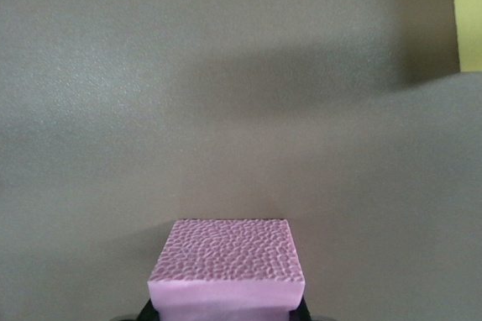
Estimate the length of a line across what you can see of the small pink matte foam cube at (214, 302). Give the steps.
Actual size: about 6.0 cm
Edge pixels: (152, 302), (299, 302)
Apparent size = 299 - 152 = 147 px
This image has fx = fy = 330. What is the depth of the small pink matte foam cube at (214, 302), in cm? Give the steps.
Depth = focal length * actual size / apparent size = 330 * 6.0 / 147 = 13.5 cm
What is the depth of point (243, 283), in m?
0.131
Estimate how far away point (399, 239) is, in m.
0.189
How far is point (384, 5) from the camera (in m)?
0.151
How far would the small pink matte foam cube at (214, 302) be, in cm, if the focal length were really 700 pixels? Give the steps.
Depth = focal length * actual size / apparent size = 700 * 6.0 / 147 = 28.6 cm
